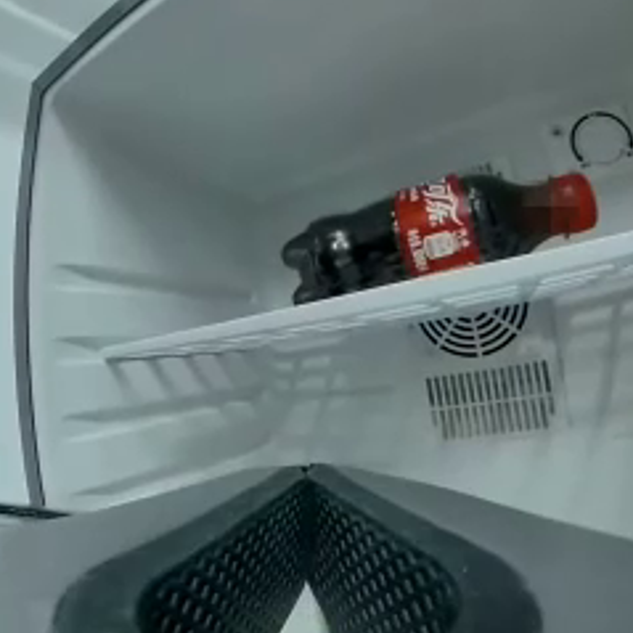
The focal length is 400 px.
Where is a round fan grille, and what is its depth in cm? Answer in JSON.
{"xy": [475, 327], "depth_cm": 26.1}
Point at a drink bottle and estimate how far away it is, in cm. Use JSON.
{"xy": [443, 231], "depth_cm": 17.3}
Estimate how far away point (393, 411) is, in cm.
29.5
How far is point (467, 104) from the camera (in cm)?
26.7
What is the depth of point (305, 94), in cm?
24.5
